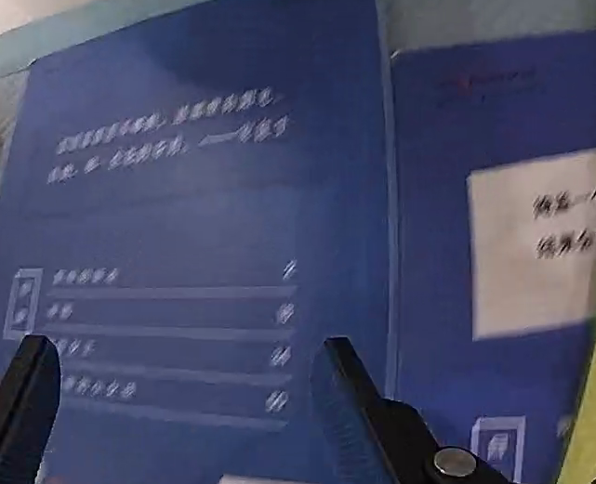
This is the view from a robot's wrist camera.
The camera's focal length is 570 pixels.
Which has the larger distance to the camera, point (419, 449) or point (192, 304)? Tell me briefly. The farther one is point (192, 304).
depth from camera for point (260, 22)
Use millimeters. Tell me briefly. Estimated at 206 mm.
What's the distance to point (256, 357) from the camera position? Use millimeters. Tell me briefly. Looks like 168 mm.
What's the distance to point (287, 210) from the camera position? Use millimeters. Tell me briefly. 179 mm or so.
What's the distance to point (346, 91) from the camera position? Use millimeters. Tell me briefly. I'd say 184 mm.
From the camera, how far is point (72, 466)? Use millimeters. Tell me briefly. It's roughly 177 mm from the lens.
